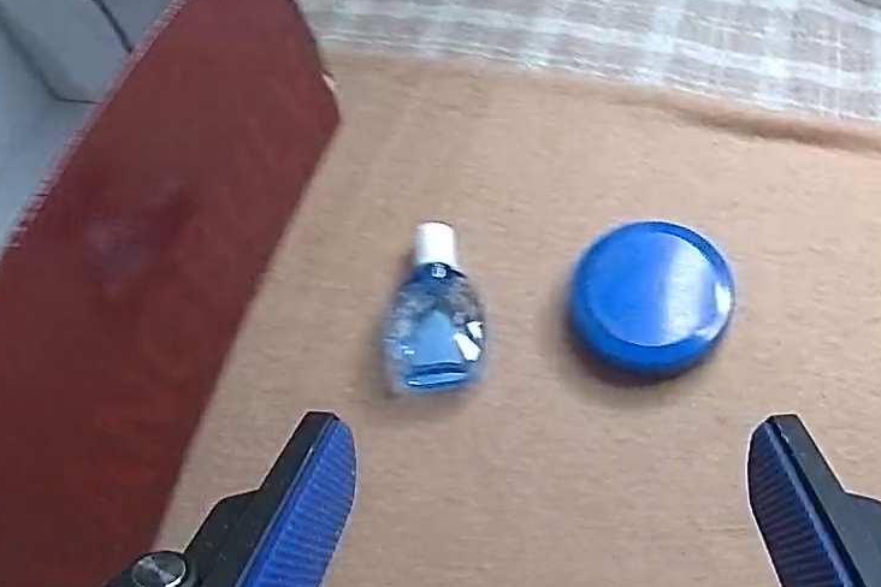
Q: Of two statements, 'the round blue disc is left of the centre' and 'the round blue disc is right of the centre', which is true, the second or the first?
A: the second
Q: Is the round blue disc farther from the right or left edge of the photo?
A: left
